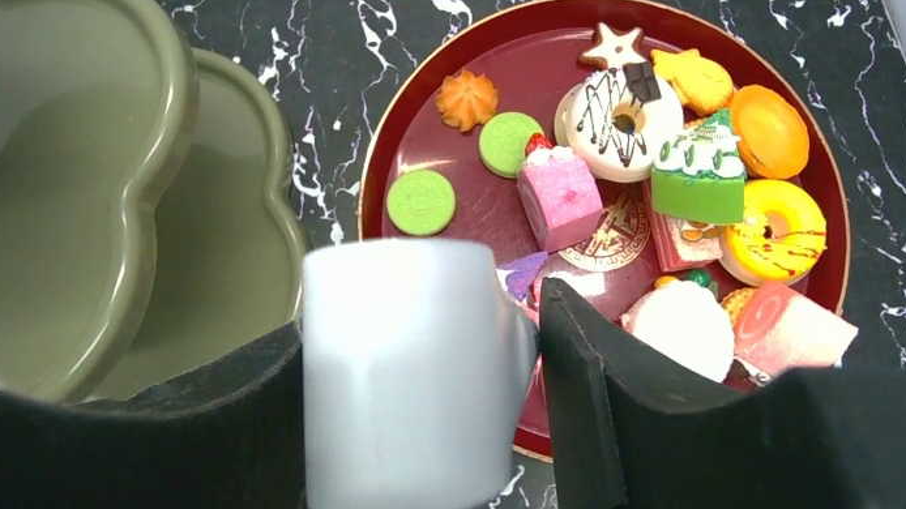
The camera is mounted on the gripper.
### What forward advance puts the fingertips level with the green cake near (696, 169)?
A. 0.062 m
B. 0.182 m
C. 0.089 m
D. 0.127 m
D. 0.127 m

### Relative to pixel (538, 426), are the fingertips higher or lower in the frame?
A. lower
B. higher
B. higher

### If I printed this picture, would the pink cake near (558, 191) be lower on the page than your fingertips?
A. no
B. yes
A. no

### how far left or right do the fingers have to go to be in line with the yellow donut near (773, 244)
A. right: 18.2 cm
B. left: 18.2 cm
A. right: 18.2 cm

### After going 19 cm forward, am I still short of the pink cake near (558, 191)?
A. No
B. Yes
A. No

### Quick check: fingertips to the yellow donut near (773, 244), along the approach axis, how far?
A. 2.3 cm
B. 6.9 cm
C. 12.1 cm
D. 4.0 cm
C. 12.1 cm

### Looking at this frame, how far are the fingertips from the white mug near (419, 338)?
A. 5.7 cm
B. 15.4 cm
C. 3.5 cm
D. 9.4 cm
A. 5.7 cm

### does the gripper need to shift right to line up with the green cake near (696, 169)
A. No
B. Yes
B. Yes

